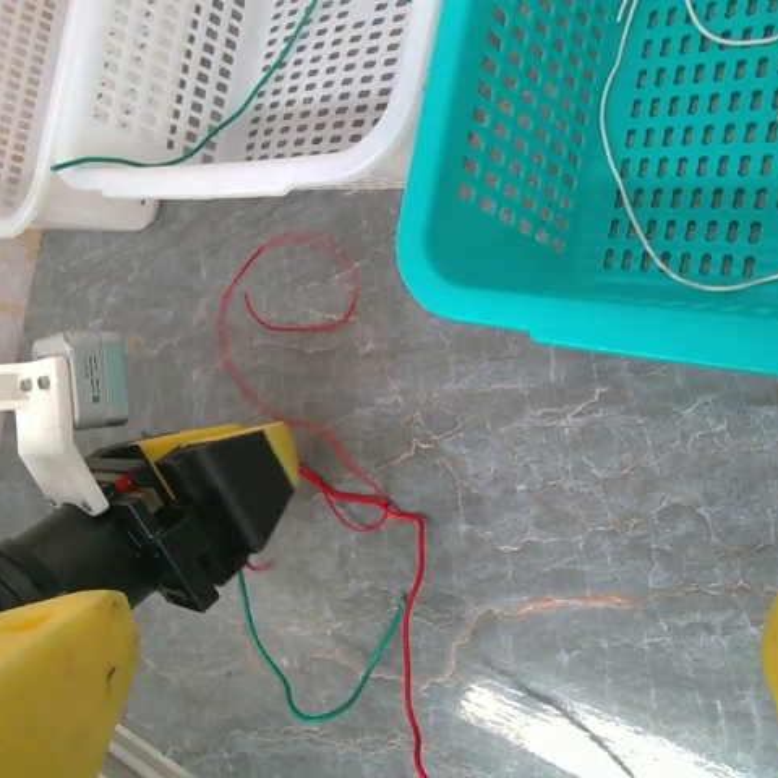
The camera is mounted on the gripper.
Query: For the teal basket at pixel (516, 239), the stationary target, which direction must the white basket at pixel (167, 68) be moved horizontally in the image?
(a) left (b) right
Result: b
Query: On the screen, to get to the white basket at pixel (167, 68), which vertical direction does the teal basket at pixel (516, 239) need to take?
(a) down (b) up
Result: b
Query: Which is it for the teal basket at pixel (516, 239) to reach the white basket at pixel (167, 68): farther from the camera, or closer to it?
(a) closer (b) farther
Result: b
